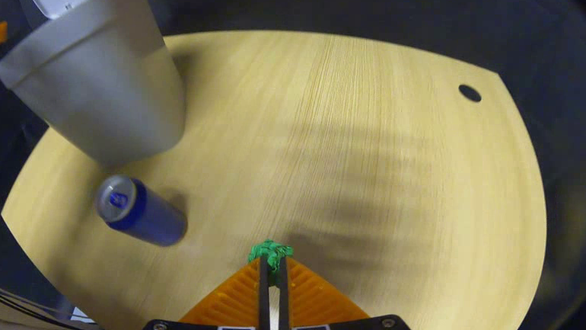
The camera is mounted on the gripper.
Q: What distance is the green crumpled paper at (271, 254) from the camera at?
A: 14.6 centimeters
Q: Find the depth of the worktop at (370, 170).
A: 25.1 centimeters
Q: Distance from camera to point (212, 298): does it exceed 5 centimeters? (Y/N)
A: Y
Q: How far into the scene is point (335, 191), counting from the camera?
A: 24.1 centimeters
